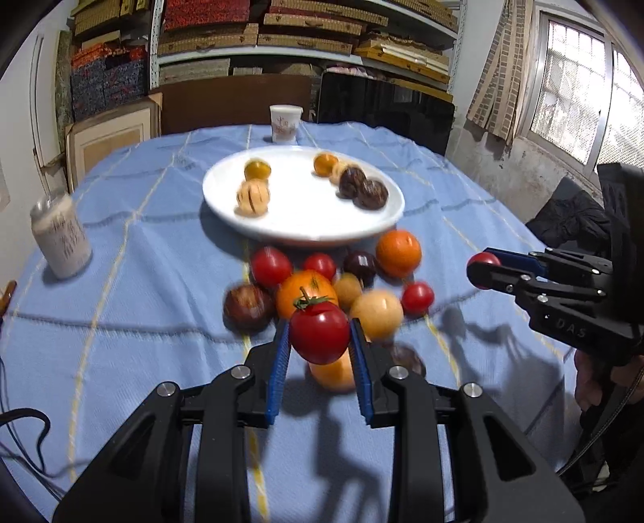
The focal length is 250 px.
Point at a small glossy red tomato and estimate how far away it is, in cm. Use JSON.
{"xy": [417, 300], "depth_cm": 19.9}
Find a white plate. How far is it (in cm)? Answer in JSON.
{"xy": [305, 213], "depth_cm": 29.4}
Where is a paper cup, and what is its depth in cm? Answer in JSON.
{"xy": [285, 117], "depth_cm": 45.7}
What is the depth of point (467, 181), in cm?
47.0
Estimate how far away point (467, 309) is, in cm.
22.1
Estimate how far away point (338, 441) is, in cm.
12.8
